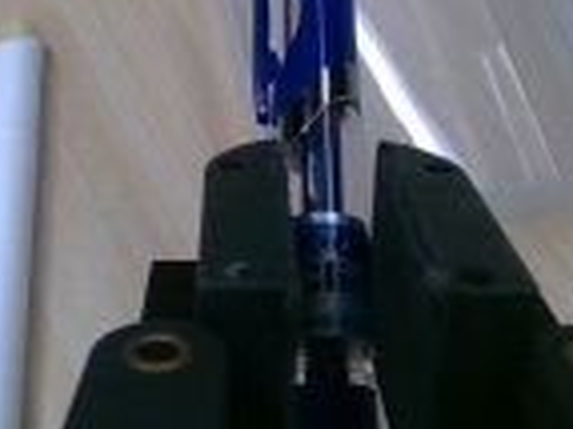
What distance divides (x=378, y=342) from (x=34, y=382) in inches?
4.11

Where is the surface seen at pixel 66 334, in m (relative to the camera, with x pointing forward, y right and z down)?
(0.178, -0.045, 0.024)

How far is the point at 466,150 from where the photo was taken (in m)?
0.203

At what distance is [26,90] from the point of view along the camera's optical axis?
0.618 feet

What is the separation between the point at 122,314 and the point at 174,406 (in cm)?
12.1

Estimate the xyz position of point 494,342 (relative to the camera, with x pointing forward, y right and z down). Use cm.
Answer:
(7.2, 1.7, 1.0)

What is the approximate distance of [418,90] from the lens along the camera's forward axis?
208mm

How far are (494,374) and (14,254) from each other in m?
0.125

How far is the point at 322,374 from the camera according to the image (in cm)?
9.1

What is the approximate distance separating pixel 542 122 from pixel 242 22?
76 mm

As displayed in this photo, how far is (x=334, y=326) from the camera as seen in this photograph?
3.59 inches

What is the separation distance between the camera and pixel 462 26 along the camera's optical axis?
21.7cm

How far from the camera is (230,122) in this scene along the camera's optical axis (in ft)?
0.660

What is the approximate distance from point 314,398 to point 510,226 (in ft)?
0.390

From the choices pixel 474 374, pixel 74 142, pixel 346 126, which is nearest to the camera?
pixel 474 374

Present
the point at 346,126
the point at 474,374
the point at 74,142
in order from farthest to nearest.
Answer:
1. the point at 74,142
2. the point at 346,126
3. the point at 474,374

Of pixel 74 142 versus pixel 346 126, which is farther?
pixel 74 142

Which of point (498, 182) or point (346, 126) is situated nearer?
point (346, 126)

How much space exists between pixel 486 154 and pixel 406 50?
0.107 ft

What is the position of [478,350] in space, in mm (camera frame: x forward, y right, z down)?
(72, 15, 11)

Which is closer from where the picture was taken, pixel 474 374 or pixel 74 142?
pixel 474 374

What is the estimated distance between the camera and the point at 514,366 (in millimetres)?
72

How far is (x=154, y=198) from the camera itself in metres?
0.192
